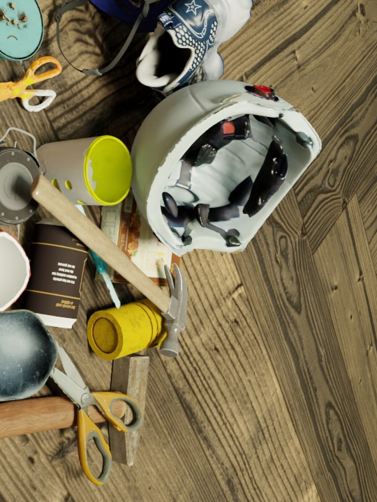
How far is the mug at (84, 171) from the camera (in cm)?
79.3
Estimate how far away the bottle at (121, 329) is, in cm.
92.5
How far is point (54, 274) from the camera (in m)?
0.761
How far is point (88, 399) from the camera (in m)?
0.824
